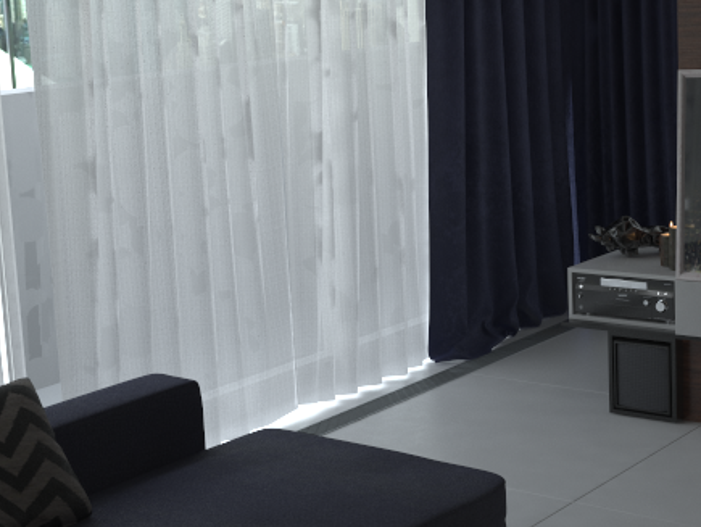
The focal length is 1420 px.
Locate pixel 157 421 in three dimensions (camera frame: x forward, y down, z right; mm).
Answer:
(3816, 426, -522)

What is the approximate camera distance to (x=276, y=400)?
16.9ft

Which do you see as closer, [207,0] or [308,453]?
[308,453]

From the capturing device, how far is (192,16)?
15.1 ft

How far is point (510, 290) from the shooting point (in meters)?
6.30

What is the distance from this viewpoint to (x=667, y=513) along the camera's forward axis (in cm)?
418

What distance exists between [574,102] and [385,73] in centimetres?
146

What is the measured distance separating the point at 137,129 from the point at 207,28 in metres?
0.49

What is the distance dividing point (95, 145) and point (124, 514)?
1419mm

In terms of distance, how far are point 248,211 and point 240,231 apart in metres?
0.08

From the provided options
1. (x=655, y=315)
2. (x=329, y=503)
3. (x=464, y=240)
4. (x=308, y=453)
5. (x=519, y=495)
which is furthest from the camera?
(x=464, y=240)

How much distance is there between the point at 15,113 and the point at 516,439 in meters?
2.00

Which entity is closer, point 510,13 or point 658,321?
point 658,321

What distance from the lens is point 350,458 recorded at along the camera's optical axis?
3.80m

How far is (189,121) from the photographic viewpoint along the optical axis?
4.67m

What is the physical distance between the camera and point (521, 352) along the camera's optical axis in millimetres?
6072

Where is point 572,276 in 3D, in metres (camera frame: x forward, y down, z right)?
(5.22, 0.05, 0.79)

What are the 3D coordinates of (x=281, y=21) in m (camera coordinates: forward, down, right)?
(5.01, -0.85, -0.25)

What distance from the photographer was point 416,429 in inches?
199

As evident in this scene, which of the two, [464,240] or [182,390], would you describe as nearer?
[182,390]

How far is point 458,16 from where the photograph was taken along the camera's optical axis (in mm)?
5825

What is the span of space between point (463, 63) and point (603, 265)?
1130 millimetres

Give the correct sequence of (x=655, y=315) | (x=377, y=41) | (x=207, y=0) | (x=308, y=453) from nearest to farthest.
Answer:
(x=308, y=453)
(x=207, y=0)
(x=655, y=315)
(x=377, y=41)
